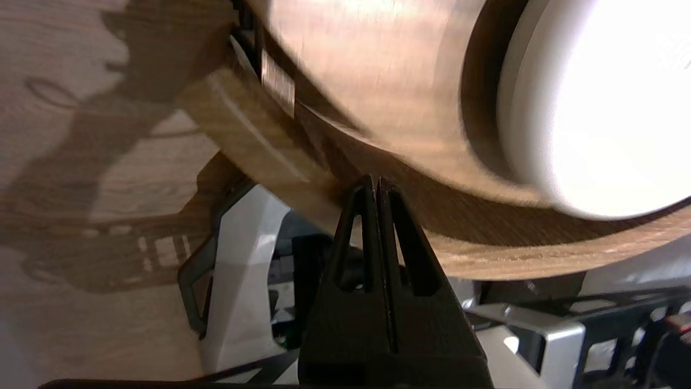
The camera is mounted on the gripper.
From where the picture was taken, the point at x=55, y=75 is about 63.2 cm away.
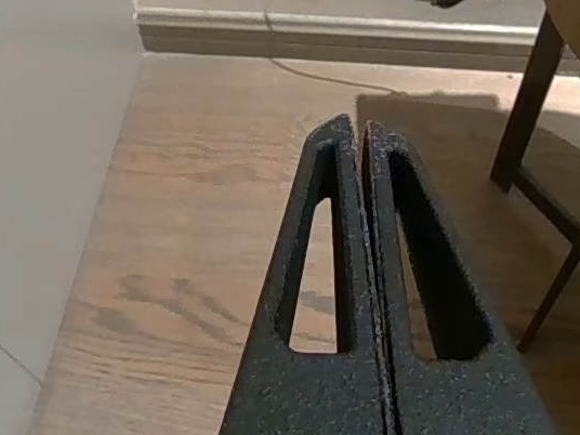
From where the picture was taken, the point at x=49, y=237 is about 89.0 cm away.
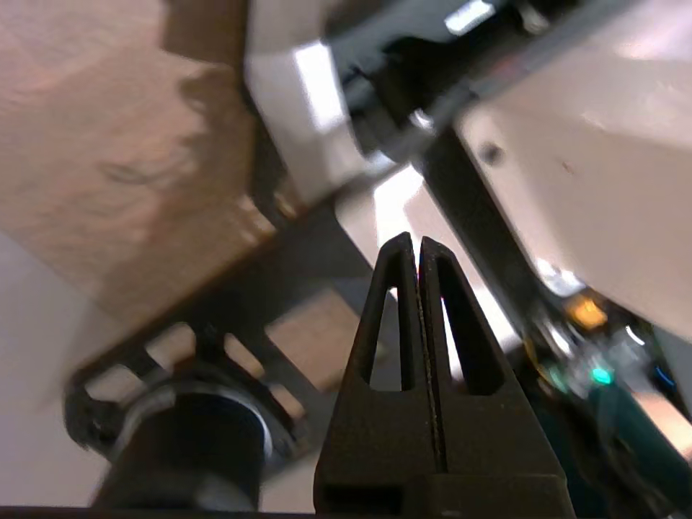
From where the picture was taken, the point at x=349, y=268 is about 28.7 cm away.
